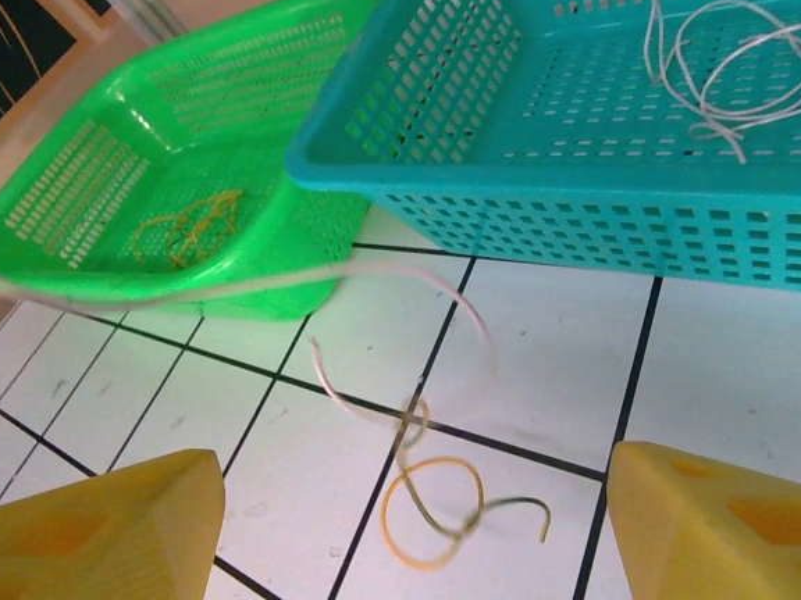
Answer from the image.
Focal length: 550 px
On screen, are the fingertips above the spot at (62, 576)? Yes.
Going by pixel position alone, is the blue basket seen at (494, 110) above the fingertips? Yes.
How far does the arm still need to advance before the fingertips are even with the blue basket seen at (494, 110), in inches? Approximately 12.0 inches.
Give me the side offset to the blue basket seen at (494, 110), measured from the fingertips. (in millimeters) It's 59 millimeters to the right.
